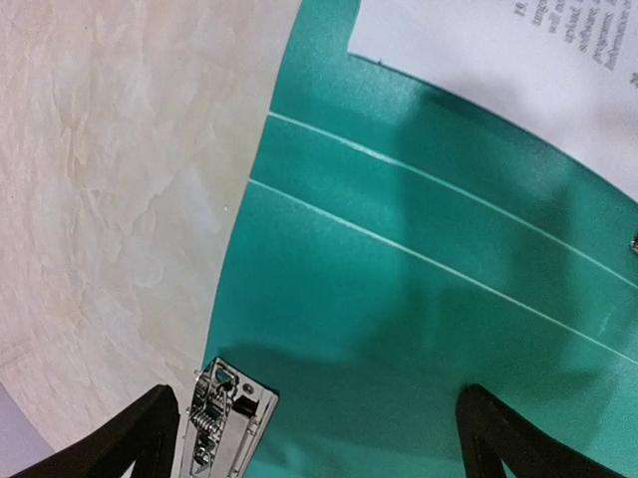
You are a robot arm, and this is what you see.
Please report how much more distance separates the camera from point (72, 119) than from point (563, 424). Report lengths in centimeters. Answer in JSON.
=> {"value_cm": 4}
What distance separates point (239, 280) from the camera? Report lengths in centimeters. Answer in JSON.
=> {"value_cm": 11}
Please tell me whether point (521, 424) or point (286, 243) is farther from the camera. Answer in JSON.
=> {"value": "point (286, 243)"}
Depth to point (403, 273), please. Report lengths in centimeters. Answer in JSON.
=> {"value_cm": 9}
